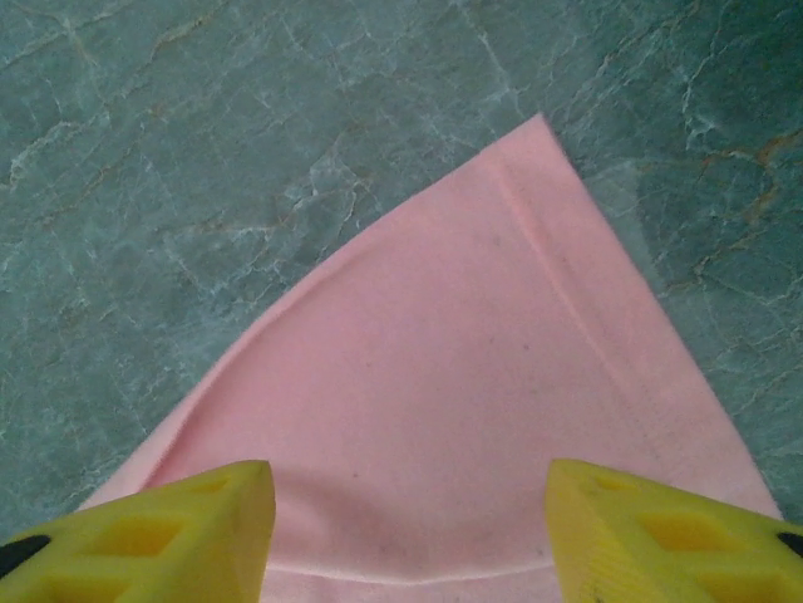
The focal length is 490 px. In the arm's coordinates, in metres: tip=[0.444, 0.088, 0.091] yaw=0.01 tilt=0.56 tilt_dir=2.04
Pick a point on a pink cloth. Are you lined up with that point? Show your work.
Pink cloth: pixel (483, 338)
Where the gripper would land: (466, 413)
Error right in the image ~ 0.005 m
Error up in the image ~ 0.025 m
Image right, in the arm's axes = (cos(yaw), sin(yaw)) = (cos(0.01), sin(0.01)) = (1.000, 0.010)
Image up, in the arm's axes = (-sin(yaw), cos(yaw)) = (-0.010, 1.000)
Move = error right * image right + error up * image up = 0.005 * (1.000, 0.010) + 0.025 * (-0.010, 1.000) = (0.005, 0.025) m
New position = tip + move = (0.444, 0.088) + (0.005, 0.025) = (0.449, 0.113) m
Distance to move = sqrt(0.005**2 + 0.025**2) = 0.025 m
Lined up (within 0.02 m)? 0.025 >= 0.02, so no
